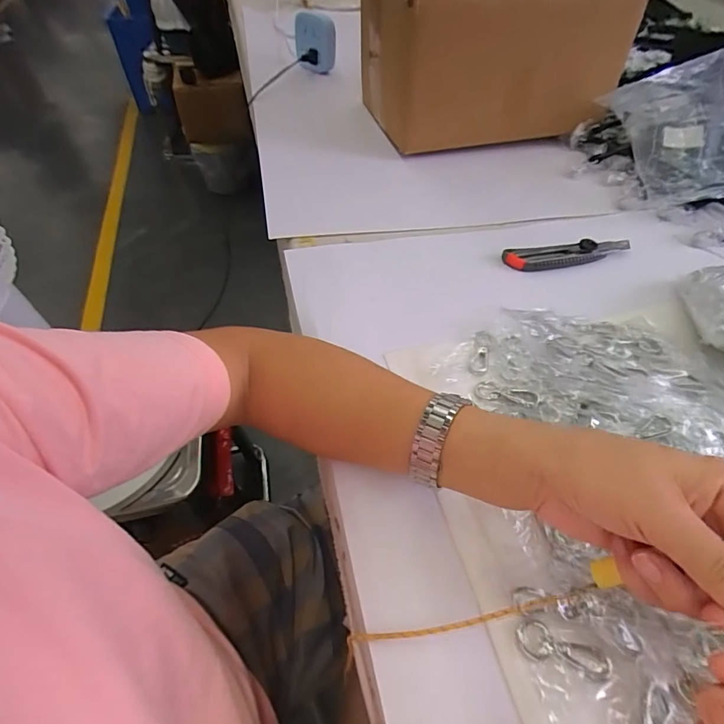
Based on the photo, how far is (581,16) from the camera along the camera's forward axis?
68.9 centimetres

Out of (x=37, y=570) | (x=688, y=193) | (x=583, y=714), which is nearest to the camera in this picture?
(x=37, y=570)

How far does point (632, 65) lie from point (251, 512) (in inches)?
40.84

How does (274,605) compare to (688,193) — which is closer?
(274,605)

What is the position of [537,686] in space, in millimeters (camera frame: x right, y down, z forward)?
(108, 200, 272)

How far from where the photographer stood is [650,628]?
0.933 ft

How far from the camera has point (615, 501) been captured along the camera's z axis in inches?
9.27

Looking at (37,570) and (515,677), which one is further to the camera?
(515,677)

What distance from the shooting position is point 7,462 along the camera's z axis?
19.4 cm

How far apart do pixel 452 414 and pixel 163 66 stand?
233.8 cm

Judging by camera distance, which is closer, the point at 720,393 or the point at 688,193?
the point at 720,393

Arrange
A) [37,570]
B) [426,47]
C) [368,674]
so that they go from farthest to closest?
[426,47], [368,674], [37,570]

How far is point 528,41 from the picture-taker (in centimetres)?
78.5

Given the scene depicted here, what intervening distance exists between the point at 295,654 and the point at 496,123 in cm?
120.7

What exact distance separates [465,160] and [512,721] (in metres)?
0.761

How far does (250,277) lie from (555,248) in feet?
5.192

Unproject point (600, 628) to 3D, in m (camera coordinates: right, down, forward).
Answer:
(0.156, 0.175, 0.289)

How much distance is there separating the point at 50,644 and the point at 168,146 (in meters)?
2.515

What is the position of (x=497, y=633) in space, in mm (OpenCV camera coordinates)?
(89, 179, 291)

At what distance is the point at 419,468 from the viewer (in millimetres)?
311

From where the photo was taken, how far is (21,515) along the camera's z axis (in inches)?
7.59

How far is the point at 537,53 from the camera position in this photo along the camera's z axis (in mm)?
829

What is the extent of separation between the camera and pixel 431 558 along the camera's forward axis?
325 millimetres
